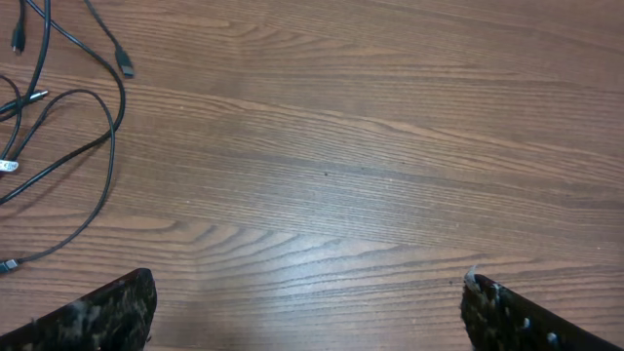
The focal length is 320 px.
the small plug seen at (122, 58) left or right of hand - Left.
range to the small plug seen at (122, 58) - 39 centimeters.
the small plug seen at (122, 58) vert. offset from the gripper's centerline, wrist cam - Up 3 centimeters.
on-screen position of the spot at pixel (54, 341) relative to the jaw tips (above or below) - Below.
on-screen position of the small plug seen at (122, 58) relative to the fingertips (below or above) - Above.
